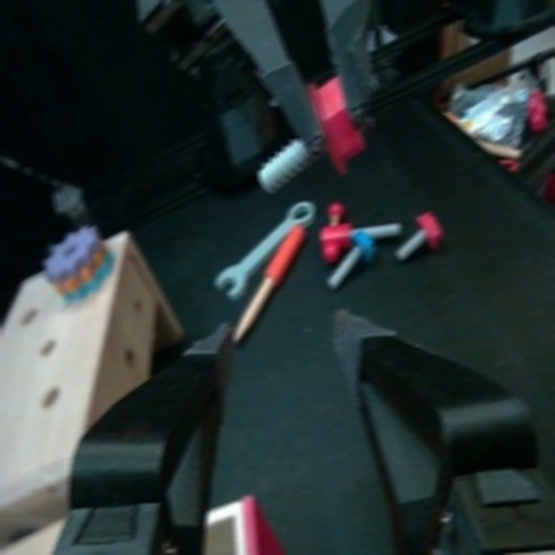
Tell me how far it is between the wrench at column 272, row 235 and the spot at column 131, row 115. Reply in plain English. Straight-line distance, the wrench at column 272, row 235 to the spot at column 131, row 115: 46 centimeters.
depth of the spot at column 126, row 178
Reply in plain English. The spot at column 126, row 178 is at a depth of 81 centimeters.
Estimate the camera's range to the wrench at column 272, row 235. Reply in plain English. Measured from the camera, the wrench at column 272, row 235 is 52 centimeters away.
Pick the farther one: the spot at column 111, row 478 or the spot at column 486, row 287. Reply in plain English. Of the spot at column 111, row 478 and the spot at column 486, row 287, the one with the larger depth is the spot at column 486, row 287.
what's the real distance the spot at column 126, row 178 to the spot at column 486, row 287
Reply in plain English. Measured point to point, the spot at column 126, row 178 and the spot at column 486, row 287 are 76 centimeters apart.
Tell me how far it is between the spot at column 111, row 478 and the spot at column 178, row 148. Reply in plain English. In the real scene, the spot at column 111, row 478 and the spot at column 178, row 148 are separated by 79 centimeters, point to point.
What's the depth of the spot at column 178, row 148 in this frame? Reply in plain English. The range from the camera to the spot at column 178, row 148 is 79 centimeters.
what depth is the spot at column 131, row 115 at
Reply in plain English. The spot at column 131, row 115 is at a depth of 76 centimeters.
